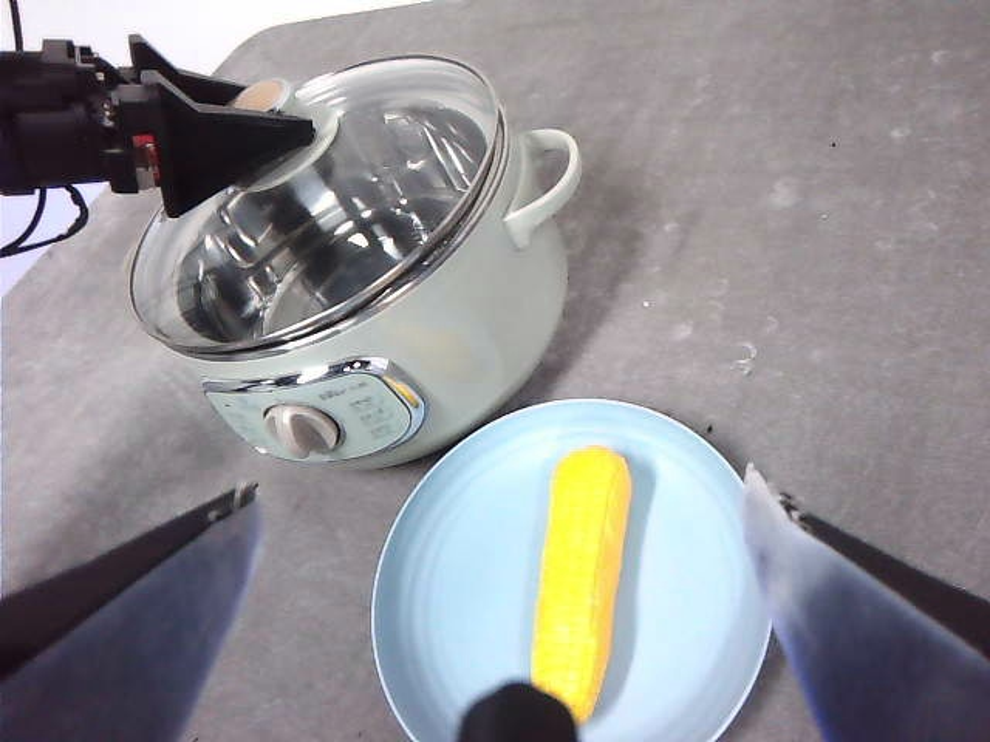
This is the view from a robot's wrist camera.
- Splitting the photo into two halves along a vertical line through the gripper, is the lid found in the right or left part?
= left
- In a horizontally flipped copy of this photo, is the lid to the right or left of the yellow corn?
= right
- Swiping the yellow corn toward the gripper: left or right, from the camera's view?
= left
- To drag a selection box from the center of the yellow corn to the center of the lid in top-origin pixel coordinates, would the y displacement be negative or positive?
= negative
